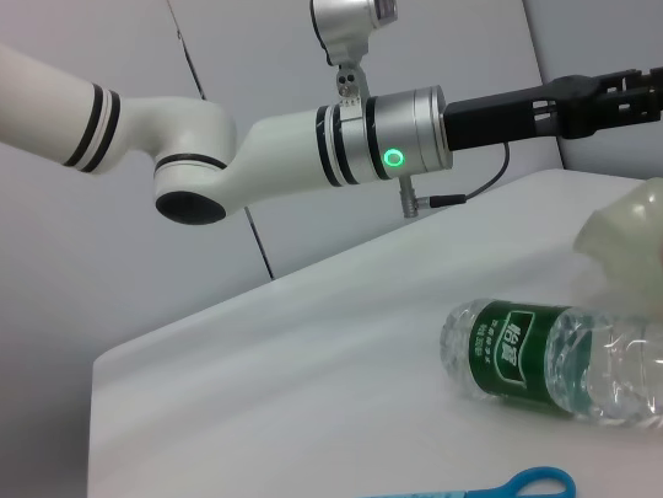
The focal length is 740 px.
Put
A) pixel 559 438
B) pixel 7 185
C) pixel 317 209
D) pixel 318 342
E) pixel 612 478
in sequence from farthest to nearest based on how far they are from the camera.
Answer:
pixel 317 209
pixel 7 185
pixel 318 342
pixel 559 438
pixel 612 478

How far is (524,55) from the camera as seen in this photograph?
94.3 cm

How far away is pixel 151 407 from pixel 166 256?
0.249 m

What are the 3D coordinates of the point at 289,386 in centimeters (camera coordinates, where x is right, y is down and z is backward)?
(-3.4, 11.1, -60.4)

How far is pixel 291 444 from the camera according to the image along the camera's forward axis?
51.5 cm

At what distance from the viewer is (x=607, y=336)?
1.332 feet

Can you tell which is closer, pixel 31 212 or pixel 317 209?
pixel 31 212

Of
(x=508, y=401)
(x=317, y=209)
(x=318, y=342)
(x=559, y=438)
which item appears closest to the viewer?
(x=559, y=438)

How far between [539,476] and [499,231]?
435 millimetres

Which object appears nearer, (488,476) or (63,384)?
(488,476)

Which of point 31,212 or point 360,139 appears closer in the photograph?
point 360,139

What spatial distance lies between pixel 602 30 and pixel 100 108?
54.9 centimetres

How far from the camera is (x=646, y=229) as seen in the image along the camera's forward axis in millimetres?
561

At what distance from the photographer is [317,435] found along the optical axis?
515 mm

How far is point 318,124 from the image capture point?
51.1 centimetres

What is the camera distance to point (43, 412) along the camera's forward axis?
0.857m

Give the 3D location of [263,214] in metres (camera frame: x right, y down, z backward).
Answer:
(-0.081, -0.041, -0.886)

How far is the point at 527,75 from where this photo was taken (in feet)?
3.116

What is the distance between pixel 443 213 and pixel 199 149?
0.449 m

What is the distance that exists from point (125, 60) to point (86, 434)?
429 mm

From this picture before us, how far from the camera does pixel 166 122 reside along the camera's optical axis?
555 mm

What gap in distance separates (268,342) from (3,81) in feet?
1.080

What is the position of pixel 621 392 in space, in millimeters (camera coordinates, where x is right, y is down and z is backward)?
(151, 75, -390)
